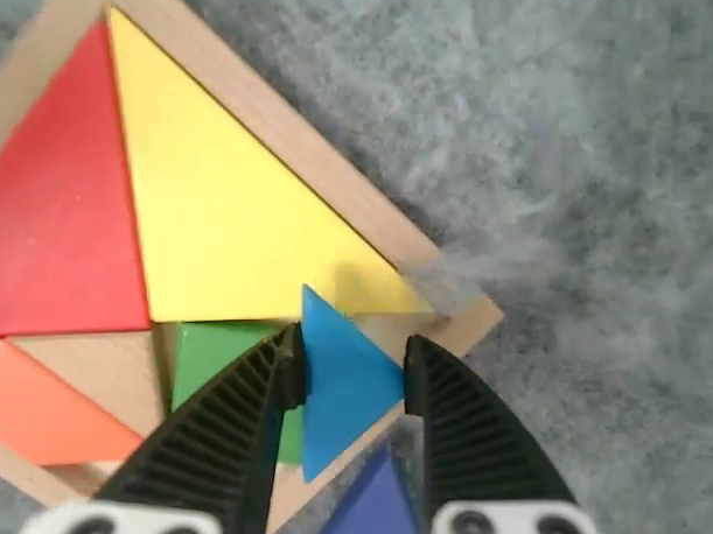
Operator: Quick one: depth of the large red triangle at 62,218 (inches)?
Robot: Approximately 4.7 inches
Operator: How far from the camera would you say the square wooden tray at 320,173 is (inches)?
Robot: Approximately 4.8 inches
Operator: If I drew a straight line from the large yellow triangle at 225,205 to the orange triangle at 39,409, how long would it be (inches)?
Robot: Approximately 2.8 inches
Operator: distance camera the large yellow triangle at 225,205
Answer in inches.
Robot: Approximately 4.8 inches
Operator: What's the depth of the small blue wooden triangle at 336,393 in this frame (inches)?
Robot: Approximately 4.7 inches
